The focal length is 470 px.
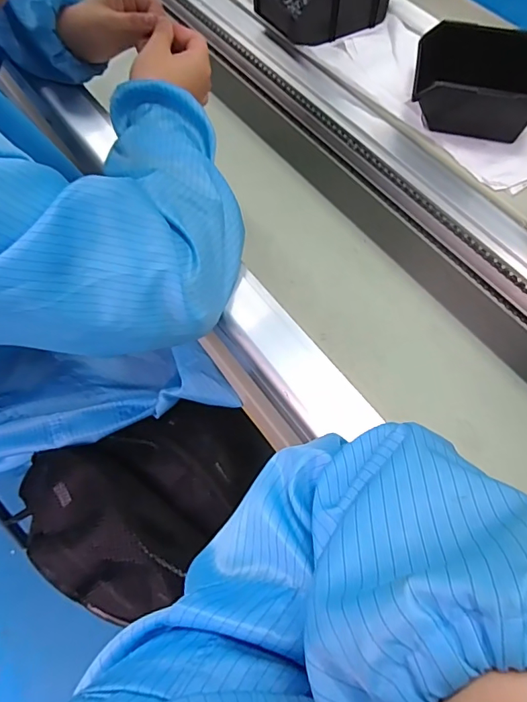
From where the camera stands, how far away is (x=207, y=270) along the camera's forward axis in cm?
36.1

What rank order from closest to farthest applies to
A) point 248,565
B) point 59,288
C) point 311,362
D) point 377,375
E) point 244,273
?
point 248,565 → point 59,288 → point 311,362 → point 244,273 → point 377,375

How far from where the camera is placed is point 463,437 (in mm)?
465

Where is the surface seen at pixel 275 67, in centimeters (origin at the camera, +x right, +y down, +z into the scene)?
(1.5, -34.7, 56.4)

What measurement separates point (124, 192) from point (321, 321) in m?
0.277

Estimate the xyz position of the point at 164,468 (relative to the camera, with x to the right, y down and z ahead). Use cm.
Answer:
(-10.6, 12.6, 52.8)

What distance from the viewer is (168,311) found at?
33.0 cm

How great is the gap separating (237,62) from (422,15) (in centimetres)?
25.3

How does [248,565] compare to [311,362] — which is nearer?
[248,565]

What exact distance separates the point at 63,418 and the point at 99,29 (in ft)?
1.387

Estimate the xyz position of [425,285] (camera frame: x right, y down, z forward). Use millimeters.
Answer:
(193, -78, 548)

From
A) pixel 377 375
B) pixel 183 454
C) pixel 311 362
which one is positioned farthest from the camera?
pixel 183 454

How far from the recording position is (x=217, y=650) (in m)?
0.191

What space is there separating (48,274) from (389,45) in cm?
52.3

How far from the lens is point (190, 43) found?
475 mm

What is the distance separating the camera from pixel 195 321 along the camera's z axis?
0.351 m

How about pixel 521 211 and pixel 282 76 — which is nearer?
pixel 521 211

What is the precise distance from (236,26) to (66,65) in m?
0.234

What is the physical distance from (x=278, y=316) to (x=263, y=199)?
254mm

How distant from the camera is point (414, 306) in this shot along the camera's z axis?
52.8cm

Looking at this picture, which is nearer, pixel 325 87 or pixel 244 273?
pixel 244 273

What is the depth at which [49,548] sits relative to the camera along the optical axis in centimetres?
50.2

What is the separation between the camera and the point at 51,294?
28.7 centimetres
